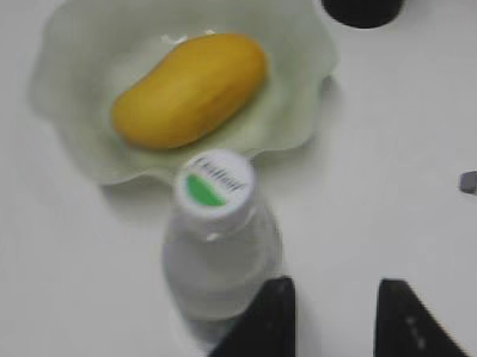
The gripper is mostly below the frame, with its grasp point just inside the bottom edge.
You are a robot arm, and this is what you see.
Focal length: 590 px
Compared with the fingertips, the mango sits off to the side by 9 cm to the left.
Measured along the approach axis, the fingertips are short of the mango by 31 cm.
The gripper's remaining advance to be level with the bottle near (x=221, y=248) is 13 cm.
The left/right gap between the gripper fingers and the bottle near (x=221, y=248) measures 5 cm to the left.
